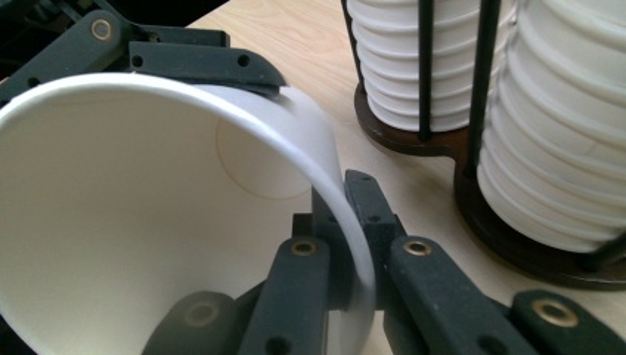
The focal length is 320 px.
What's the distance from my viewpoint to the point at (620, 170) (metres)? Around 0.098 m.
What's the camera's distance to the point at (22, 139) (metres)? 0.072 m or so.
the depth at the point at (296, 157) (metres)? 0.068 m from the camera.
